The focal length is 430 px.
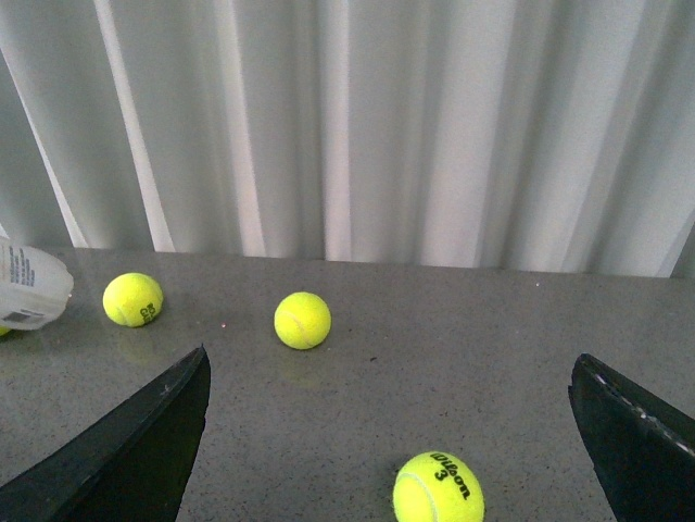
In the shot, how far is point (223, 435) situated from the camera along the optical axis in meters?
0.42

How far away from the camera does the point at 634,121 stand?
60.0 centimetres

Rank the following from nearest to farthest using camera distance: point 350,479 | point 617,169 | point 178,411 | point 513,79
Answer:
1. point 178,411
2. point 350,479
3. point 513,79
4. point 617,169

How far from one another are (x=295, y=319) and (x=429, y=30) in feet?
1.33

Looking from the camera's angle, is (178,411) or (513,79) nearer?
(178,411)

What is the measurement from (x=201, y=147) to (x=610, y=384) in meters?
0.67

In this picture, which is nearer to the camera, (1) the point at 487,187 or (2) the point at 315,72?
(2) the point at 315,72

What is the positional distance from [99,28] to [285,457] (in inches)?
22.74

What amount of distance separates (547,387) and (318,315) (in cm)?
26.9

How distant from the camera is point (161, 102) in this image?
600 mm

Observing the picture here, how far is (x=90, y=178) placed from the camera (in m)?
0.68

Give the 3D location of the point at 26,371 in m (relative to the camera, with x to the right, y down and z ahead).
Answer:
(-0.370, 0.121, 0.493)

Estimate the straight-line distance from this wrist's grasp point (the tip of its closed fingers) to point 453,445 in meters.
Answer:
0.35

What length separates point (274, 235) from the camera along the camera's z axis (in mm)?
717

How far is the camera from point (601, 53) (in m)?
0.53

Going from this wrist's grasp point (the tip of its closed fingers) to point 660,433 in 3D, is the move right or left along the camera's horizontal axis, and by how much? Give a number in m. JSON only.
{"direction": "right", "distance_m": 0.046}

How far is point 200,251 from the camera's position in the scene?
0.75 metres

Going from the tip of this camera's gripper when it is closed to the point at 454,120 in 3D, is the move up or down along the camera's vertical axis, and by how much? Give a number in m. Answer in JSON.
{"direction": "up", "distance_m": 0.225}

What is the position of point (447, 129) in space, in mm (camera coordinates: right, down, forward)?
(141, -192, 609)

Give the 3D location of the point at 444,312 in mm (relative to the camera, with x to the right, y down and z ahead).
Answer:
(134, 64, 601)

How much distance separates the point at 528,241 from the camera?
2.299 feet

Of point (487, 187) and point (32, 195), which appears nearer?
point (487, 187)

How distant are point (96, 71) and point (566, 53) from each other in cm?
63.8

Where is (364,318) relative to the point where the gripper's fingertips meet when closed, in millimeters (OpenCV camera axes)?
(14, 47, 485)

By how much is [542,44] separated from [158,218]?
618mm

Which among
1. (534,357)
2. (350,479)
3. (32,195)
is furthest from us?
(32,195)

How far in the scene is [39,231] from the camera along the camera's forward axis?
2.484 feet
